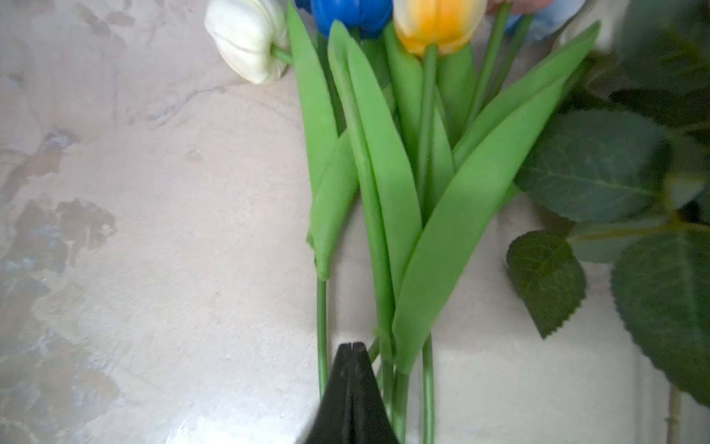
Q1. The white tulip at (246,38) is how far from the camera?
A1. That's 11.5 centimeters.

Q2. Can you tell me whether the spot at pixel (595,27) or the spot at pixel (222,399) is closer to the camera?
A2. The spot at pixel (595,27) is nearer the lens.

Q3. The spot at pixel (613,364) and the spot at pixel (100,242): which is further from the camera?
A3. The more distant is the spot at pixel (100,242).

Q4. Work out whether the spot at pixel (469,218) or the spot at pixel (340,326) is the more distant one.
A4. The spot at pixel (340,326) sits farther back.

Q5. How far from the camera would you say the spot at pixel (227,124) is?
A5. I'd say 14.2 centimeters.

